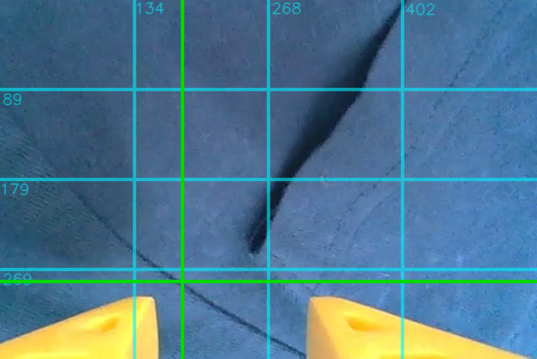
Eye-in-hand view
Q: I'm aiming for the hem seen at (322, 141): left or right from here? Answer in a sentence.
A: To reach the hem seen at (322, 141), the hand has to go right.
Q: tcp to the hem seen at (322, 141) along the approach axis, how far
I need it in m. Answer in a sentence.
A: The hem seen at (322, 141) lies ahead of the gripper tips, along the gripper axis, by 0.042m.
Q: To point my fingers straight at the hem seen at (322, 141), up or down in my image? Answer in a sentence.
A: The gripper, to aim squarely at the hem seen at (322, 141), must move in the image up.
